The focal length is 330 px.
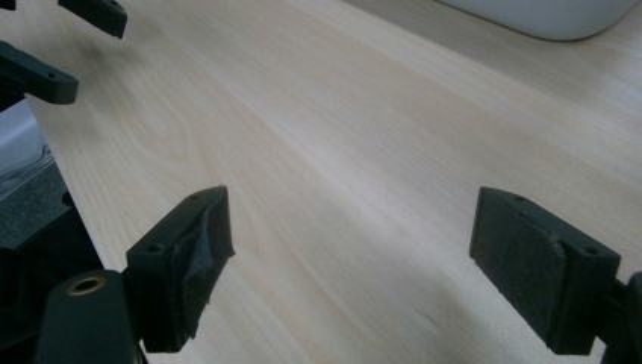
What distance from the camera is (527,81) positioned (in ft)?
0.554

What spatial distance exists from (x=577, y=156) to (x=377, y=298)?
4.26 inches

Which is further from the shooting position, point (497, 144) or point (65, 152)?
point (65, 152)

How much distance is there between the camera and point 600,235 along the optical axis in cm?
12.7

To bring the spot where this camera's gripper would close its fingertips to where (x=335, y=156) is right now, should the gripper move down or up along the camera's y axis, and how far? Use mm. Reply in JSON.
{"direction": "up", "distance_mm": 19}

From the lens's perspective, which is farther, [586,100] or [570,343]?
[586,100]

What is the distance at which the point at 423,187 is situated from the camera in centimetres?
15.2

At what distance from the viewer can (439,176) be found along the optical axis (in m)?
0.153

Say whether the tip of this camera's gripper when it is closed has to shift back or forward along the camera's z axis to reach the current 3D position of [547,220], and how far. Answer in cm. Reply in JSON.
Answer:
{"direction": "back", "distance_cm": 3.9}

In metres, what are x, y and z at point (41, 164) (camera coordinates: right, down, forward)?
(-0.969, -0.060, 1.135)

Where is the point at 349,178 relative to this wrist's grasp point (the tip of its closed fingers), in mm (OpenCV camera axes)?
(5, -8, 49)

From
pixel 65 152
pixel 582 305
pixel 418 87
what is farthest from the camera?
pixel 65 152

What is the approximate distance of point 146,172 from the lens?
0.622ft

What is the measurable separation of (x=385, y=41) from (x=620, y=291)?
0.178 m

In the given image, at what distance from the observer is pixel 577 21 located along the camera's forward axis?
16.2cm

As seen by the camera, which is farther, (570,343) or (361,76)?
(361,76)

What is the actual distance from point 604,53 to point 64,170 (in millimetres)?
313

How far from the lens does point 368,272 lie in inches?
5.41

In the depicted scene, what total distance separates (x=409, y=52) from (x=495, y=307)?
0.144 m

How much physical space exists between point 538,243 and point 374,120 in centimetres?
11.6

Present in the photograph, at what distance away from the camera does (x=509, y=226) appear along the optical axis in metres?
0.080

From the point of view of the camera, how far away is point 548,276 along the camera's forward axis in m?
0.069

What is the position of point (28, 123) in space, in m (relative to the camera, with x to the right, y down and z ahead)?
(-1.118, -0.223, 1.249)

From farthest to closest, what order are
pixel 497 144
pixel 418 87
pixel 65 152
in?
1. pixel 65 152
2. pixel 418 87
3. pixel 497 144

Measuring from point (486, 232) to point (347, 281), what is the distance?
6.5 centimetres

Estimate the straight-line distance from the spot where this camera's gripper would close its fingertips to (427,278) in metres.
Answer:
0.051

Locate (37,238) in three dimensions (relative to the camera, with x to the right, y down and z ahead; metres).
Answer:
(-0.264, 0.053, 0.304)
